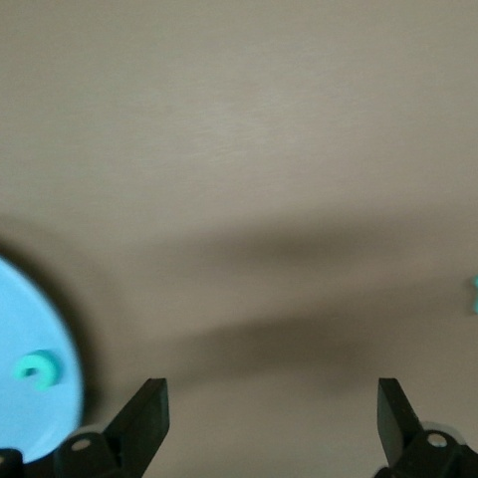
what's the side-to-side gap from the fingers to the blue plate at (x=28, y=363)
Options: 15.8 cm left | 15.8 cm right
15.8 cm left
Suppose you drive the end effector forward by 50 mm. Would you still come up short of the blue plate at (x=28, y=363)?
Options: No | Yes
Yes
